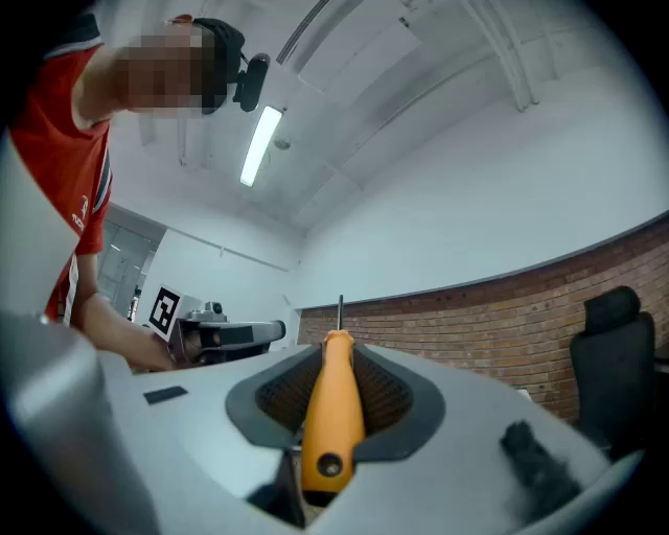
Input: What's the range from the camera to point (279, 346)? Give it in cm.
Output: 246.7 centimetres
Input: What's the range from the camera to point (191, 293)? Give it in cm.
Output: 194.0 centimetres
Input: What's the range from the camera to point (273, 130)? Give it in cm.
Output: 135.7 centimetres
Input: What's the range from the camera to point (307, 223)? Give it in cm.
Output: 327.5 centimetres
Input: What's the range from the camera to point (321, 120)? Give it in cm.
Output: 155.8 centimetres
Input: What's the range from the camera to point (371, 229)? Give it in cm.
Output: 180.9 centimetres
